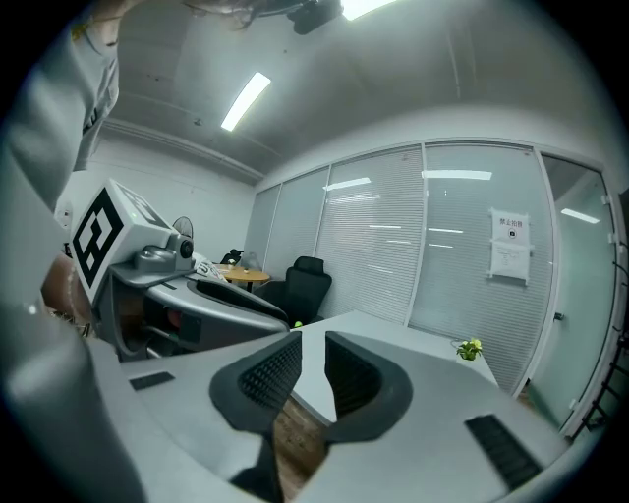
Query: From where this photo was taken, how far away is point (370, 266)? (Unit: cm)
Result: 123.9 cm
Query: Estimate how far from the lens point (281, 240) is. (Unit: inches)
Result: 81.6 in
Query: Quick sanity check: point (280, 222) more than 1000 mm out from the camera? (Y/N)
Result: Y
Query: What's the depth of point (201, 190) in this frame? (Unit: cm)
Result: 225.0 cm
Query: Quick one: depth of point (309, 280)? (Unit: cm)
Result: 142.9 cm
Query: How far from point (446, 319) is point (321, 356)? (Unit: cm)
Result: 93.7 cm
